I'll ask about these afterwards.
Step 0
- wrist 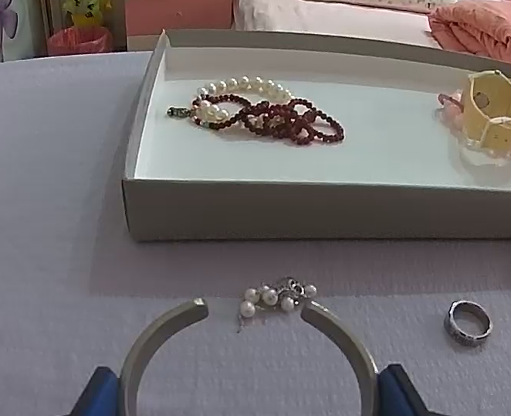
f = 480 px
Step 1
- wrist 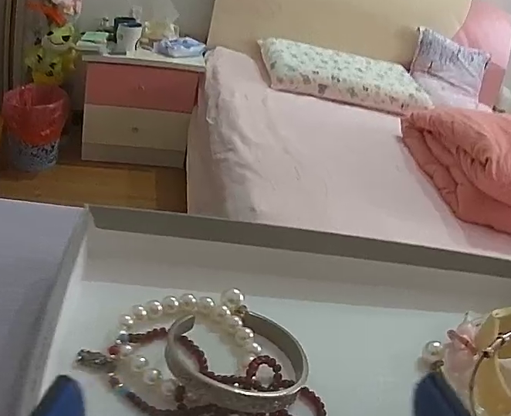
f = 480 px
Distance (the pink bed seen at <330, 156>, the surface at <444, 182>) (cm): 33.5
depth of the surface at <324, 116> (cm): 153.2
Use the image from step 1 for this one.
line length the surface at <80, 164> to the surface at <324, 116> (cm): 96.8
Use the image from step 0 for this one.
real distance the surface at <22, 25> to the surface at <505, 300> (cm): 201.8
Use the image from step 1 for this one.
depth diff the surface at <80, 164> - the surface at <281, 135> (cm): 49.2
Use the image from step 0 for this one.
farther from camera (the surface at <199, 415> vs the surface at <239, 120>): surface at <239, 120>
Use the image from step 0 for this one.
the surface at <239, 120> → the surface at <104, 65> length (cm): 15.6
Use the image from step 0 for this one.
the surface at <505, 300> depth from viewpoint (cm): 20.1
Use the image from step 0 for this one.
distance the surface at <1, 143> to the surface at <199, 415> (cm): 22.9
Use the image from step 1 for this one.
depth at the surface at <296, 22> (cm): 195.4
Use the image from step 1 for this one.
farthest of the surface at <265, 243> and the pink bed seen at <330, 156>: pink bed seen at <330, 156>
